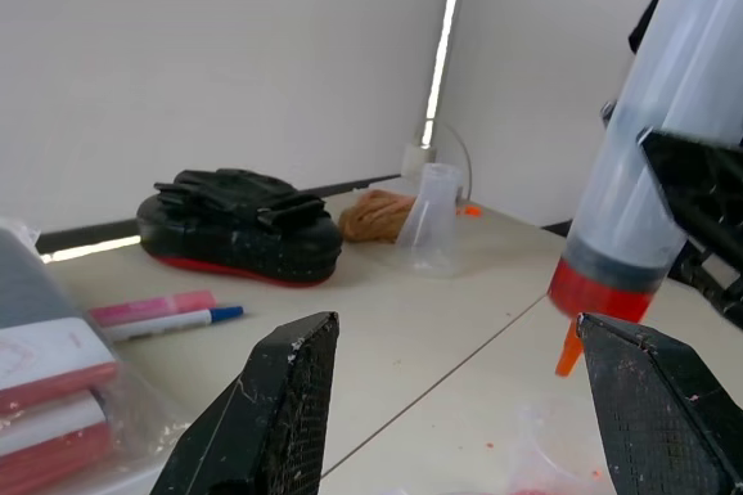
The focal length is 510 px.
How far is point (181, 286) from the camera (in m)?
0.505
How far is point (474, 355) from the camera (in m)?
0.499
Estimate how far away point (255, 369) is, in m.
0.072
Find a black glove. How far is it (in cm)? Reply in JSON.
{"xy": [242, 217], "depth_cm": 51.6}
